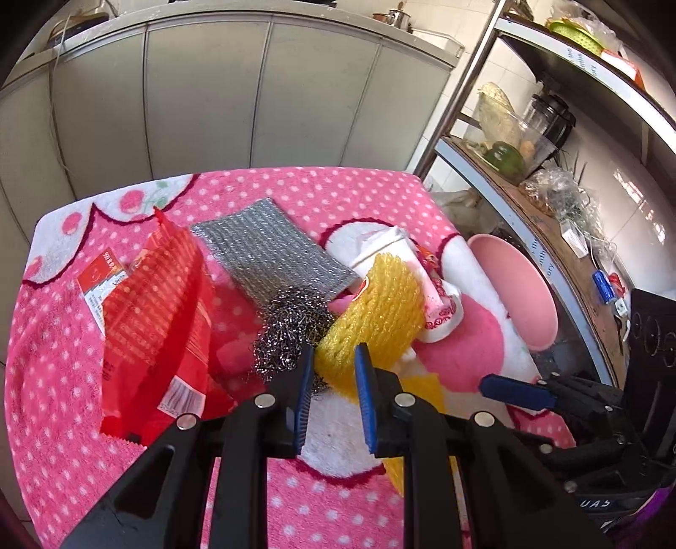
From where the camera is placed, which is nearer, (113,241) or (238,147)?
(113,241)

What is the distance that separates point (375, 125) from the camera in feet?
3.093

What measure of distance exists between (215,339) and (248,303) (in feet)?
0.124

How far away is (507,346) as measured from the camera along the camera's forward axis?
218 mm

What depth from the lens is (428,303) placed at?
0.153 metres

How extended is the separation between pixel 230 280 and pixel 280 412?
139mm

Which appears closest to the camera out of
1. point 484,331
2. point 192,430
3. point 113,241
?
point 192,430

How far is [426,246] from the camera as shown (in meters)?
0.277

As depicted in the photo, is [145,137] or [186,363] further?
[145,137]

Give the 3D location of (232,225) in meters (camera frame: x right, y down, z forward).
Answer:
(-0.091, -0.055, 0.212)

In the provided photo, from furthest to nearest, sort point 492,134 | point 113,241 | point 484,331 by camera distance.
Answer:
point 492,134 > point 484,331 > point 113,241

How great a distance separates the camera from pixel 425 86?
0.812m

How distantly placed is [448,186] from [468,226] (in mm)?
489

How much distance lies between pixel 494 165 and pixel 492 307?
416 millimetres

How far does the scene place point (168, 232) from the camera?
12.3cm

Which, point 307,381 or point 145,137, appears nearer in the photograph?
point 307,381

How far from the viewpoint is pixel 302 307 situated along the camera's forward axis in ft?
0.468

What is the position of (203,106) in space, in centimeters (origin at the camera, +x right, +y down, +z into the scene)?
(-43.6, -59.5, 61.9)

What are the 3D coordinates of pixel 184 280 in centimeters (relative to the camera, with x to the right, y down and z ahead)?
(-7.3, -0.3, 11.1)

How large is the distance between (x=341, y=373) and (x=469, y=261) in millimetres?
223

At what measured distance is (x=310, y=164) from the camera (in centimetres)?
101.9

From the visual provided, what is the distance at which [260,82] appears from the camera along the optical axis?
63.4 centimetres
